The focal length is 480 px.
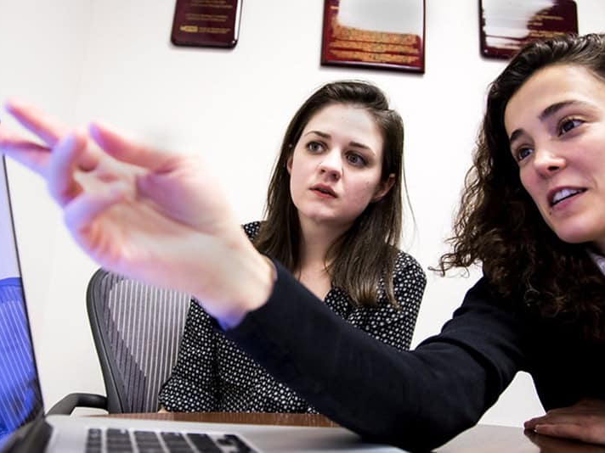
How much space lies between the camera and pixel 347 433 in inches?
16.9

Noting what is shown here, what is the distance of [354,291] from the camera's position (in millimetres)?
919

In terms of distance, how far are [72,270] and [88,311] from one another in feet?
1.66

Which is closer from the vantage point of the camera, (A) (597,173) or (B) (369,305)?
(A) (597,173)

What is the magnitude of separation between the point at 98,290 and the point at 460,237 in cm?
73

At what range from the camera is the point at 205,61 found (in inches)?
60.9

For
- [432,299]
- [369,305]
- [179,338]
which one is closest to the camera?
[369,305]

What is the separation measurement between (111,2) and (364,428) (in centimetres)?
164

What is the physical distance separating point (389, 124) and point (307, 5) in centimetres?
74

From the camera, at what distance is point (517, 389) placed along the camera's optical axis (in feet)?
4.48

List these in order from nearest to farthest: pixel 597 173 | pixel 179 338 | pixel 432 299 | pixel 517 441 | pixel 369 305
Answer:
pixel 517 441 → pixel 597 173 → pixel 369 305 → pixel 179 338 → pixel 432 299

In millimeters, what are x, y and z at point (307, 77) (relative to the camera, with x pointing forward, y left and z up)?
(1536, -15, 477)

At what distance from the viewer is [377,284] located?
92cm

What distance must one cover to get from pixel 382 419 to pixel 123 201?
0.84 feet

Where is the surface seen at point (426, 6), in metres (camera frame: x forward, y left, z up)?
(1.59, -0.41, 0.73)

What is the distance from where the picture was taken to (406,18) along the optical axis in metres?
1.58

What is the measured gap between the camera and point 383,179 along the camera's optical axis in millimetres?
1070

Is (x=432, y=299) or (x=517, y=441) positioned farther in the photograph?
(x=432, y=299)

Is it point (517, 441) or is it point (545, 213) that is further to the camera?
point (545, 213)

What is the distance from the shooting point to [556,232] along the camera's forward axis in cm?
68

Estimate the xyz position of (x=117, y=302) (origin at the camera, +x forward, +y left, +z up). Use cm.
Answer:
(101, 39, -16)

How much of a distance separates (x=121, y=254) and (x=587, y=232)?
0.59 metres

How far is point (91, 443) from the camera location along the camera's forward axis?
29 cm
